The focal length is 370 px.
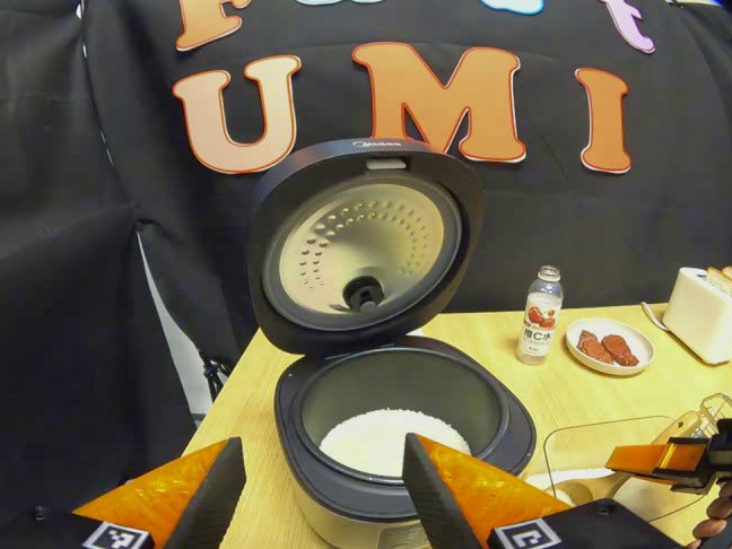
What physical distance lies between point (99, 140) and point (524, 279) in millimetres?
1165

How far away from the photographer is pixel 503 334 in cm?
73.6

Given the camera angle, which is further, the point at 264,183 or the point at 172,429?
the point at 172,429

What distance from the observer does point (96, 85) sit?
0.640m

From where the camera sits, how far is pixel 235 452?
0.120 m

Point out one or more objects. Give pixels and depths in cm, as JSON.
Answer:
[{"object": "rice cooker", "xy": [400, 425], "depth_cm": 40.2}]

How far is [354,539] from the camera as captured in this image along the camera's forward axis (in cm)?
22.7

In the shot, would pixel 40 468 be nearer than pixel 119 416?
Yes

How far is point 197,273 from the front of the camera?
3.134 feet

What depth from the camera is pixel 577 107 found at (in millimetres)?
615

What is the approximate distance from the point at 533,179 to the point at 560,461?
62.5cm

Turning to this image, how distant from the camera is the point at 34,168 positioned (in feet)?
1.626

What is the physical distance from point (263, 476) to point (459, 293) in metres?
0.640

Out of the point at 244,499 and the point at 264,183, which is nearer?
the point at 264,183

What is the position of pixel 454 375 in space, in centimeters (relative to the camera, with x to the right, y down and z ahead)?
(10.5, 13.0, 39.4)

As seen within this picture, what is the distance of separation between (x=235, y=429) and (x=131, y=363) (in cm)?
57.6

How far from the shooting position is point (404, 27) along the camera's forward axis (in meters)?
0.592

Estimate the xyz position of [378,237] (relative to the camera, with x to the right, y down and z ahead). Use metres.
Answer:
(0.013, -0.040, 0.347)
